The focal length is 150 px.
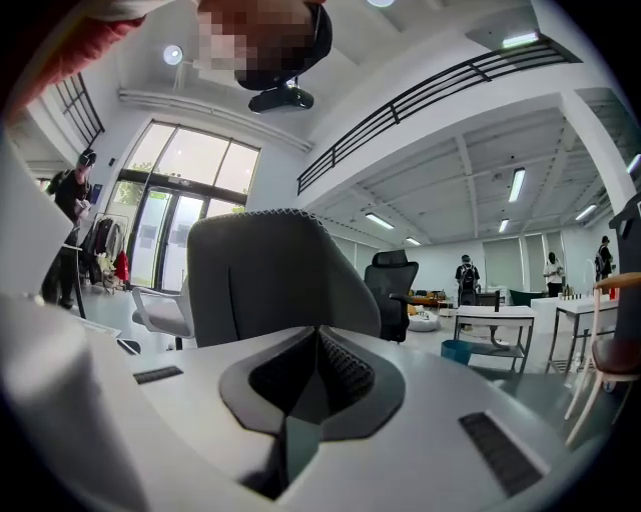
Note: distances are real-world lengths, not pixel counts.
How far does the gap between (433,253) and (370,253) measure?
2.662m

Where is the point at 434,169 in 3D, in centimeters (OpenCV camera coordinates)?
(190.6, -144.5, 200.9)

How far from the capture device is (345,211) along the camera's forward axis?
3.983 m

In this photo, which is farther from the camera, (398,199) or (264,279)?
(398,199)

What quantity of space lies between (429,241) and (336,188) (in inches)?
191.21

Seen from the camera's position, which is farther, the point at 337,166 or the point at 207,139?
the point at 207,139

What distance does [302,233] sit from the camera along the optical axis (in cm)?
17.4

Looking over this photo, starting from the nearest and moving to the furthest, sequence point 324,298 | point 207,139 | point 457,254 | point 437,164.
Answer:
point 324,298 → point 437,164 → point 207,139 → point 457,254

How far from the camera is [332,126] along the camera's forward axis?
3.340 metres

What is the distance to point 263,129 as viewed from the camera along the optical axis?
3.322m

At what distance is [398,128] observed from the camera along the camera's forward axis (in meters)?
1.573

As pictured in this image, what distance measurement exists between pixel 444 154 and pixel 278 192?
3723 millimetres

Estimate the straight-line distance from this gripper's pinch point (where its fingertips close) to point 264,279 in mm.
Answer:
109

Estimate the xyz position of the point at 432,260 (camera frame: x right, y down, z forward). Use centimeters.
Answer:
(451.2, 24.1, 536.7)

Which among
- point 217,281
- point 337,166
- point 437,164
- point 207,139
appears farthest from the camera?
point 207,139

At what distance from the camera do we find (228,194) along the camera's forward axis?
3.299 m

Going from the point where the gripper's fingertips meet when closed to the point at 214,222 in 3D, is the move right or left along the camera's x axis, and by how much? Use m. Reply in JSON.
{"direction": "left", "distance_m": 0.169}

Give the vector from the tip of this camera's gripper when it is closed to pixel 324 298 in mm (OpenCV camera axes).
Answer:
(10, -1, 67)

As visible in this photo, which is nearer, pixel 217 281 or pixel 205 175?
pixel 217 281

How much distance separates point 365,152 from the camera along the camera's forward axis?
2.042 meters

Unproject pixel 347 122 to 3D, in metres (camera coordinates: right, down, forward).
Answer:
(0.586, -3.047, 2.799)

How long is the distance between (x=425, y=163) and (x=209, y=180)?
462.4 cm

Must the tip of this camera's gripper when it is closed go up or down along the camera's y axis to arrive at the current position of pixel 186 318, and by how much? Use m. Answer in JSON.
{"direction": "down", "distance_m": 0.283}

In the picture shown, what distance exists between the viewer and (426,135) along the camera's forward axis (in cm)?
126.8

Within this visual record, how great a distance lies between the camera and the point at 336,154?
2900mm

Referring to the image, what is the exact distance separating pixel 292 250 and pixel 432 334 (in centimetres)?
345.2

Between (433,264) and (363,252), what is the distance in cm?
297.9
